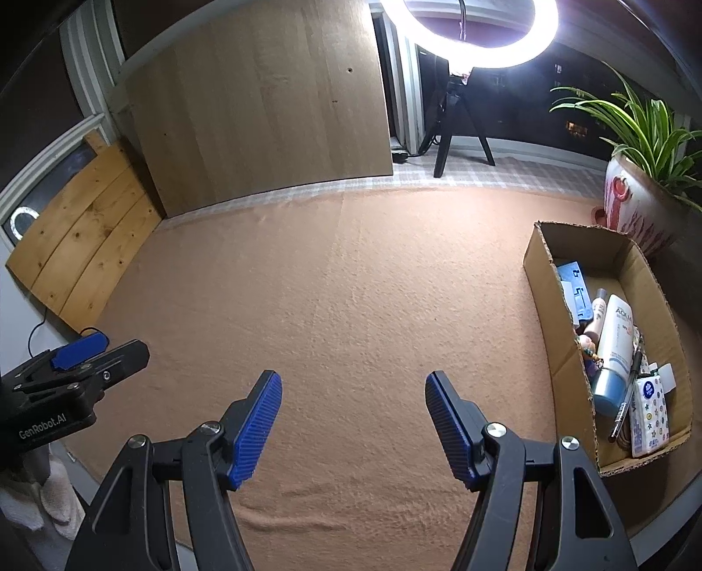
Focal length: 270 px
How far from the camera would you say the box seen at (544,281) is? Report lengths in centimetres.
The camera is 22.1 centimetres from the box seen at (544,281).
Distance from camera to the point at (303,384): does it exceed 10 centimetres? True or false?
True
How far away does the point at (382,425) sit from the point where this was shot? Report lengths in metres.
Looks like 0.214 metres.
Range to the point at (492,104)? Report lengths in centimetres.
It's about 41.5 centimetres away.
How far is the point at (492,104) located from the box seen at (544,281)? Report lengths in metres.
0.474 metres or so.
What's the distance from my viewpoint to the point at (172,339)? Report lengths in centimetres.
31.2 centimetres from the camera.
